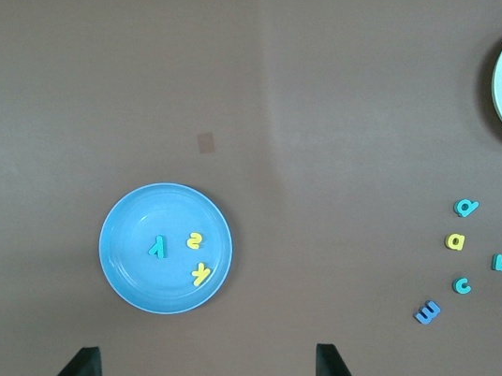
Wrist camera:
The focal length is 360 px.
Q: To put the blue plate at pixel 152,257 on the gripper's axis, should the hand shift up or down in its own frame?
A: down
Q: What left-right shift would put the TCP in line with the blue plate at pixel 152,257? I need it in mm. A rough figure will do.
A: left by 115
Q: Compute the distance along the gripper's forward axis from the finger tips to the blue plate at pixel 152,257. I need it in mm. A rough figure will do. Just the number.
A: 393
